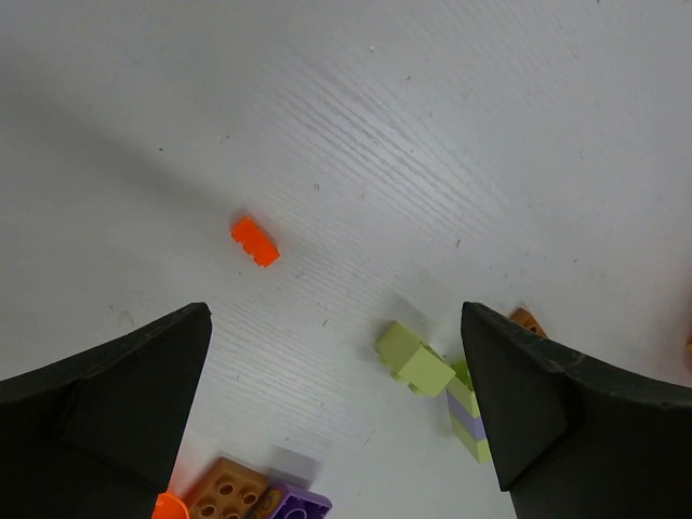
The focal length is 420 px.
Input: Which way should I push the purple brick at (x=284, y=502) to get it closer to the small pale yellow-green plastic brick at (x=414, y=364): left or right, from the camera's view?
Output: right
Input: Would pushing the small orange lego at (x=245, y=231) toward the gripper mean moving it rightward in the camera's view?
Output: yes
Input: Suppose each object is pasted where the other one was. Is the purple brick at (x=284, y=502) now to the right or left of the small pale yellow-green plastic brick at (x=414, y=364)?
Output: right
